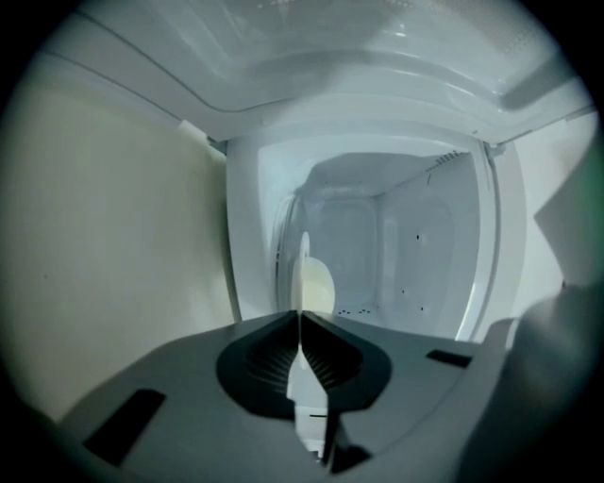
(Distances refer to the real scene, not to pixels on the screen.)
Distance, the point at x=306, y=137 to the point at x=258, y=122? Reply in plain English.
Between the point at x=306, y=137 and the point at x=258, y=122, the distance is 3.3 cm.

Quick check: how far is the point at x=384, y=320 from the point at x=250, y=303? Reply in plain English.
The distance of the point at x=384, y=320 from the point at x=250, y=303 is about 29.3 cm.

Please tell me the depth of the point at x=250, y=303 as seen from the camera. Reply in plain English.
The camera is separated from the point at x=250, y=303 by 11.7 cm.

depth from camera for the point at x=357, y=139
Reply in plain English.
In this image, the depth of the point at x=357, y=139 is roughly 8.4 cm.

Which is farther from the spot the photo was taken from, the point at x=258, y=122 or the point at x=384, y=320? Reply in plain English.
Of the point at x=258, y=122 and the point at x=384, y=320, the one farther from the camera is the point at x=384, y=320.

